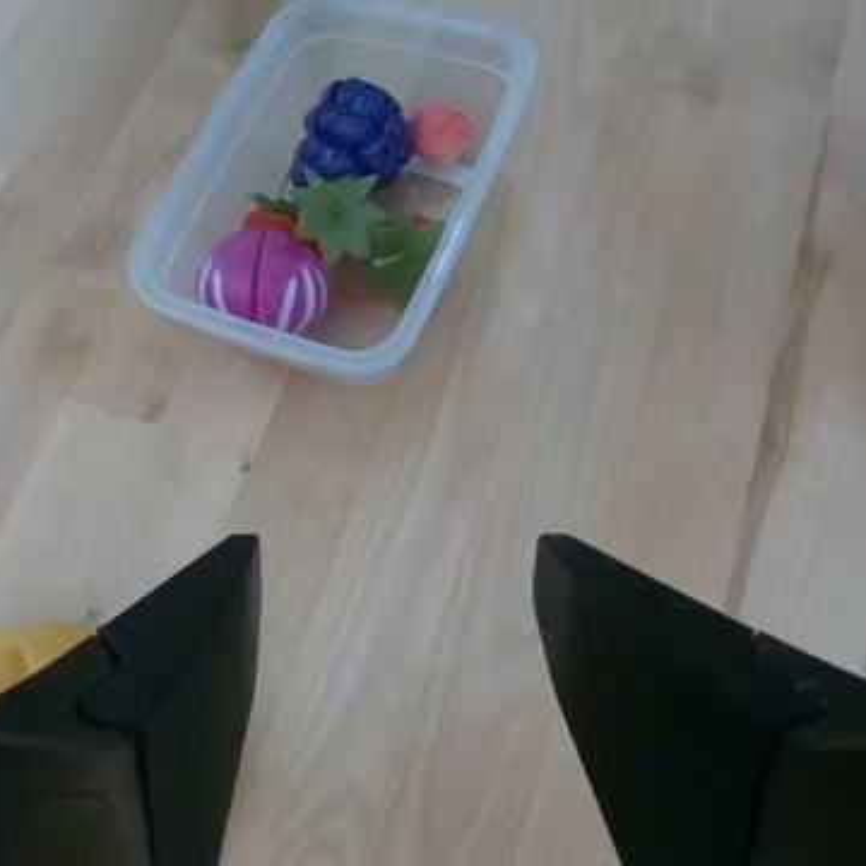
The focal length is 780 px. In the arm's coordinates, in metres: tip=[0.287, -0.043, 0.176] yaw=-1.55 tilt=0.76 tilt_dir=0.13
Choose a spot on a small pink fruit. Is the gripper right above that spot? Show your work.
Small pink fruit: at (261, 285)
Spot straight below the gripper: (419, 698)
Offset right in the image ≈ -0.055 m
Offset up in the image ≈ 0.149 m
Image right, in the arm's axes = (cos(yaw), sin(yaw)) = (cos(-1.55), sin(-1.55)) = (0.021, -1.000)
Image up, in the arm's axes = (-sin(yaw), cos(yaw)) = (1.000, 0.021)
Move = offset right × image right + offset up × image up = -0.055 × (0.021, -1.000) + 0.149 × (1.000, 0.021) = (0.148, 0.058) m
Target = tip + move = (0.287, -0.043) + (0.148, 0.058) = (0.435, 0.015) m
Length of the move = √(0.148² + 0.058²) = 0.159 m
Lined up (within 0.02 m)? 0.159 ≥ 0.02, so no
